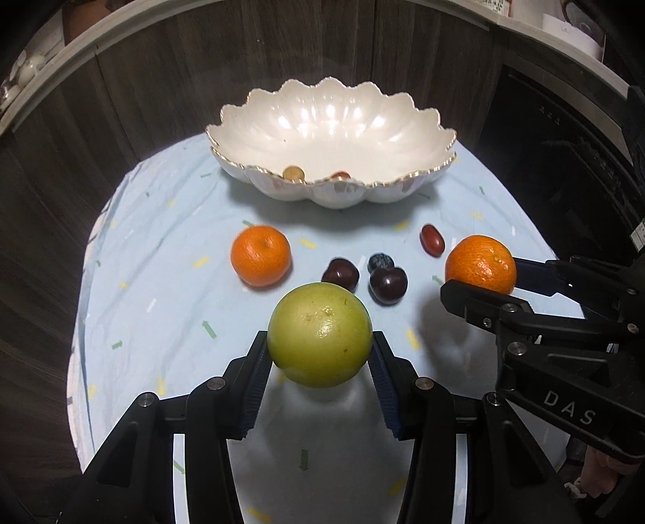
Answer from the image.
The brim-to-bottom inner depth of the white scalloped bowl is 62 mm.
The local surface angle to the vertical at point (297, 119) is 48°.
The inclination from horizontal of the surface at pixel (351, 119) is 39°.
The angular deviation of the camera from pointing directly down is 34°.
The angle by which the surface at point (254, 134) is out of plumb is 45°.
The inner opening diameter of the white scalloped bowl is 271 mm.
